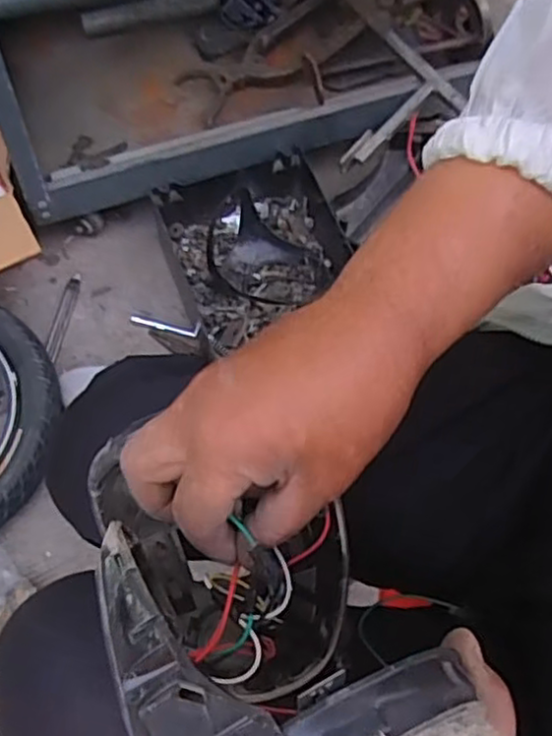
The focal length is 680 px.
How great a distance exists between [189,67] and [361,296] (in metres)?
0.890

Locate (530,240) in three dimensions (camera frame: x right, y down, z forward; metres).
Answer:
(0.092, -0.043, 0.278)

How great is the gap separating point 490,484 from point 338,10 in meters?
0.899

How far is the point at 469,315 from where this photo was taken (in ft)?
0.906

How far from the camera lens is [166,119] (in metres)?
1.026

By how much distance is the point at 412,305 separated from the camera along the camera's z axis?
269 millimetres

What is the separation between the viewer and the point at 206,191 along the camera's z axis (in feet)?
3.223

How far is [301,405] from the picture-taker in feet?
0.856

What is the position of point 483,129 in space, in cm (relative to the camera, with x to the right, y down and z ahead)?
(7.5, -8.5, 28.7)

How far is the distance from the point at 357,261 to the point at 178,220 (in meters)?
0.744

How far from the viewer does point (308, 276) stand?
965mm

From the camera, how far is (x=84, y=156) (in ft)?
3.220

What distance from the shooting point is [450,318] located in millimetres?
274

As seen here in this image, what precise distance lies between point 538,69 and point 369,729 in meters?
0.235

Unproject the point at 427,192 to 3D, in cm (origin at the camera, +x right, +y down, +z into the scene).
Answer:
(5.7, -6.5, 29.3)

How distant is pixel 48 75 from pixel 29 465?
23.09 inches

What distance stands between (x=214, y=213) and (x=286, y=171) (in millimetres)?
112

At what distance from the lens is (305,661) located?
1.070 ft
